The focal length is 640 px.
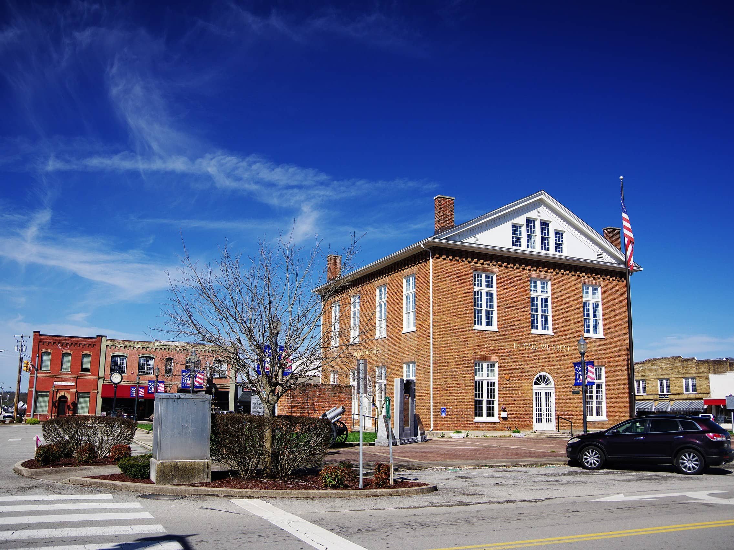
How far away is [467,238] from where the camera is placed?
3067 centimetres

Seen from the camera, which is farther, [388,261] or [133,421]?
[388,261]

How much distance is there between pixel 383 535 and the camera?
337 inches

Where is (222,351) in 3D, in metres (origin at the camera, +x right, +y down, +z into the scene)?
(-3.31, 1.74, 14.66)

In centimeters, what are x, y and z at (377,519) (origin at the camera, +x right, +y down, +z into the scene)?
(16, 374, 977)

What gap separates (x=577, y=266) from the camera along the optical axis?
3376cm

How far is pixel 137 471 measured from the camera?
12777mm

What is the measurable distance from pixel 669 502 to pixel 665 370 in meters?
64.6

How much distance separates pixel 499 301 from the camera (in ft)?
102

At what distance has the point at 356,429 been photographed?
115 feet

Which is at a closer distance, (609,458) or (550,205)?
(609,458)

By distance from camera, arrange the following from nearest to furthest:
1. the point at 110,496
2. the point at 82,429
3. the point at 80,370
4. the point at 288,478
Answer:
the point at 110,496 < the point at 288,478 < the point at 82,429 < the point at 80,370

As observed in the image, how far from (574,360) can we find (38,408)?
49.4 m

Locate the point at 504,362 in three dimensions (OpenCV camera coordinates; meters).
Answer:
(6.55, 4.17, 30.51)

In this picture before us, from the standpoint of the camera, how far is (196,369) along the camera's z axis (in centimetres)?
1525

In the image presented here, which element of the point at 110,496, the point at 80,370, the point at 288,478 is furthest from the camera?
the point at 80,370

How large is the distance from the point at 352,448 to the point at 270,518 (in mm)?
14696

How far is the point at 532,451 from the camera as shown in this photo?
22.4m

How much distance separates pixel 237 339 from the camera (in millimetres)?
14711

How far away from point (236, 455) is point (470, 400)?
703 inches

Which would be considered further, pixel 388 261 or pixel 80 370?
pixel 80 370

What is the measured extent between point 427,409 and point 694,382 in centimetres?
4954

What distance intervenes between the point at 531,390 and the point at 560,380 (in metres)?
1.96
